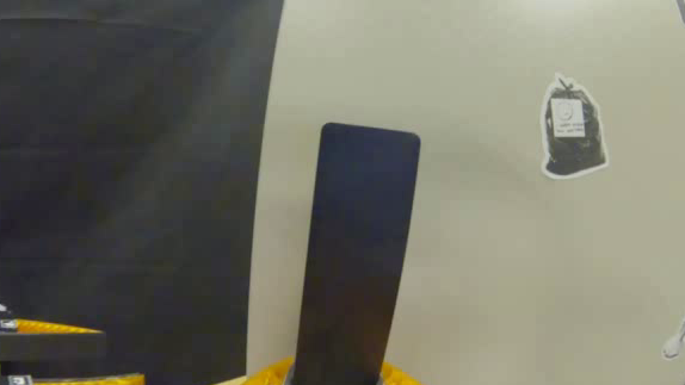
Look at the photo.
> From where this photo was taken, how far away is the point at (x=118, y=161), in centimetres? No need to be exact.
52 cm.
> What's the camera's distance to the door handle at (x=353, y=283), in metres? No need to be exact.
0.11 m.
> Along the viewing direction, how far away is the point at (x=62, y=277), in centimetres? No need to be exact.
45 cm.
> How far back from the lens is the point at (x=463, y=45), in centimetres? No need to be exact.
15 cm.
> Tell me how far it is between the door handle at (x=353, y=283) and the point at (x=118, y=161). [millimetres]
545 mm.
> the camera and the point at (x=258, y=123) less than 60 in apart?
Yes.
